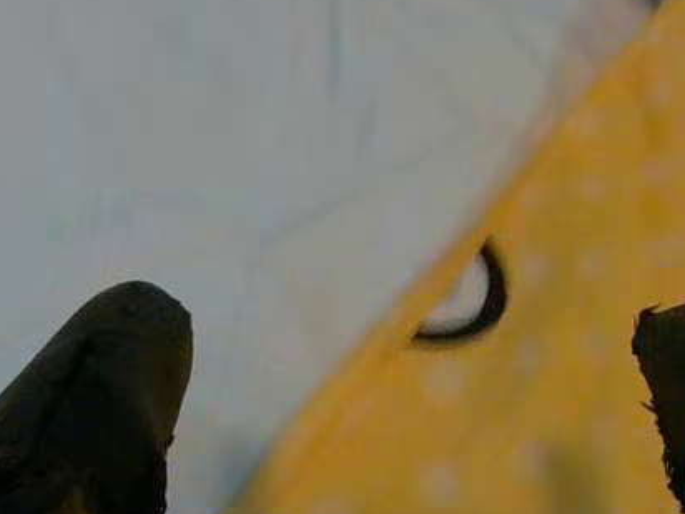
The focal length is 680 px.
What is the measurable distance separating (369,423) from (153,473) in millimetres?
103

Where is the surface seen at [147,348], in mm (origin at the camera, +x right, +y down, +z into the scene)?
(-25, 12, 87)

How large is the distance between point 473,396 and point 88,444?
0.425 feet

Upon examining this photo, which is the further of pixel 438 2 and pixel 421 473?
pixel 438 2

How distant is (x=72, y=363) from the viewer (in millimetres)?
77

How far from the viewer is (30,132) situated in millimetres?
220

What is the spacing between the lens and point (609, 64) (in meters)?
0.241

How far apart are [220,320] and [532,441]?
0.094 metres

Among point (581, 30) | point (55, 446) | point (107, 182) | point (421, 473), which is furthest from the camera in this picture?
point (581, 30)

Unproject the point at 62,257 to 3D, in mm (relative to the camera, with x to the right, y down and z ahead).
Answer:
(-83, 0, 201)

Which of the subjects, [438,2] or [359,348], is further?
[438,2]

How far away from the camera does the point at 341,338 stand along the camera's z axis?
191 mm

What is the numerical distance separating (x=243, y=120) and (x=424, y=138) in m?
0.065

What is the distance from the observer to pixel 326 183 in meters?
0.228

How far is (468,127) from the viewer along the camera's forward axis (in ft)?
0.803

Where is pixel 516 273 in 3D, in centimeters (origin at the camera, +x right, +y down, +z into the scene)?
(5.2, 0.5, 19.9)

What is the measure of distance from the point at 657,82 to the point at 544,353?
0.358 feet

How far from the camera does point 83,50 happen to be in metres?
0.240

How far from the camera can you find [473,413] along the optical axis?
7.07 inches

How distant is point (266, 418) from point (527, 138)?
0.128 m

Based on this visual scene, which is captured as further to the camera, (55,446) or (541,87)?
(541,87)

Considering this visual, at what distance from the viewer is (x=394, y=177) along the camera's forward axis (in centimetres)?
23.0

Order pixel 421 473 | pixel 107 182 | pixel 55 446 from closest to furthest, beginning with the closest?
pixel 55 446
pixel 421 473
pixel 107 182
